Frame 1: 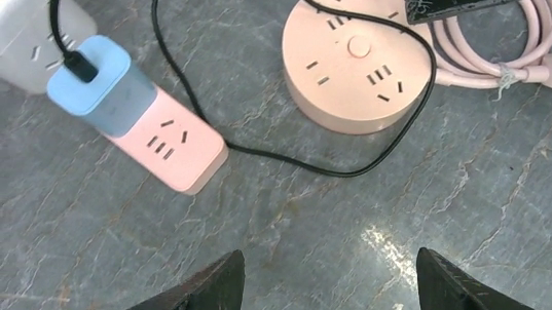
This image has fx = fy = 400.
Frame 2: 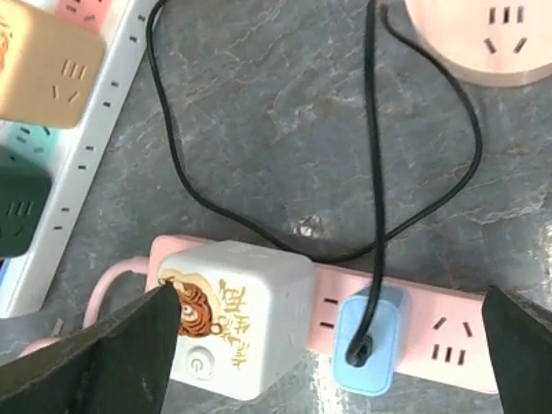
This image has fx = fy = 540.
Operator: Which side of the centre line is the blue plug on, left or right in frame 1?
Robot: left
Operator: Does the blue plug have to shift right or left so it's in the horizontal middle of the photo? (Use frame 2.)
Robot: left
